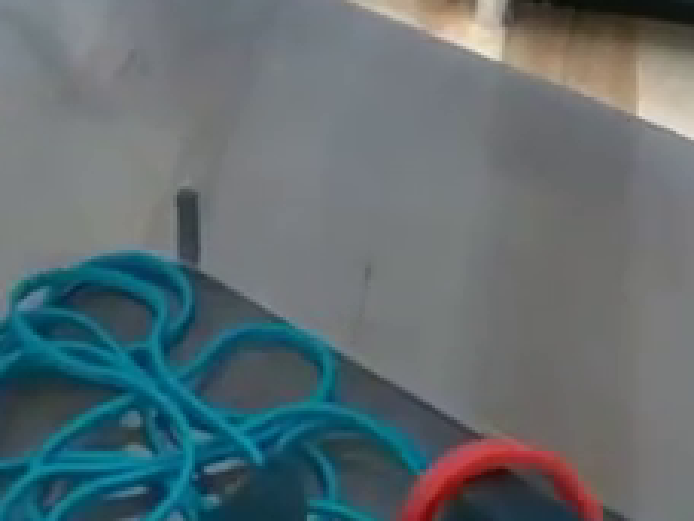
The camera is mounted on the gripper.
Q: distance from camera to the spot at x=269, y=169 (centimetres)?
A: approx. 21.6 centimetres
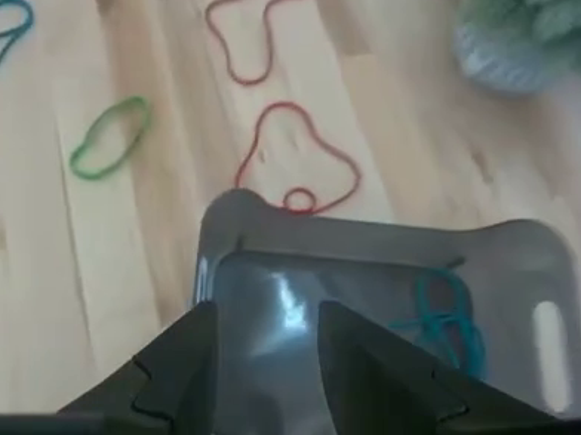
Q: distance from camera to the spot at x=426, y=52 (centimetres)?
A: approx. 41.3 centimetres
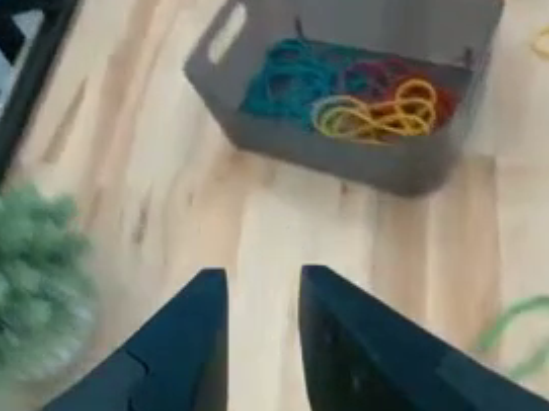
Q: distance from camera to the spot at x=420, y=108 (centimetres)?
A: approx. 48.7 centimetres
